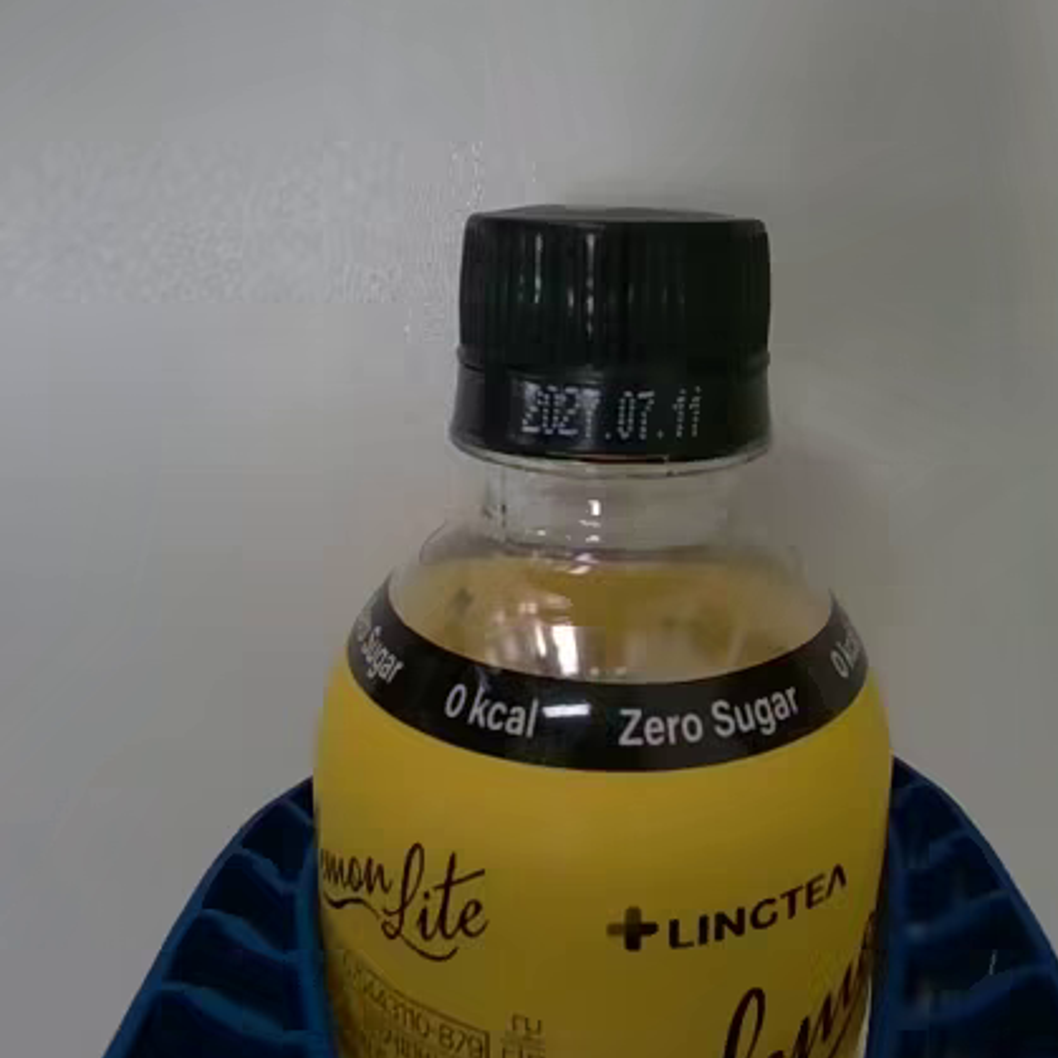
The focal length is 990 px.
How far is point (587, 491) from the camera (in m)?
0.101
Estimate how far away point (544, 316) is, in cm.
9.7
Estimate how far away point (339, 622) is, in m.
0.146
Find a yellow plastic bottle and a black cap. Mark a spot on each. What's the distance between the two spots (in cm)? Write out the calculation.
Yellow plastic bottle: at (607, 970), depth ≈ 9.3 cm
Black cap: at (617, 319), depth ≈ 9.6 cm
Offset across the image ≈ 6.2 cm
Depth offset = 9.6 - 9.3 = 0.3 cm
Total distance = sqrt(offset across the image^2 + depth offset^2) = sqrt(6.2^2 + 0.3^2) = 6.2 cm
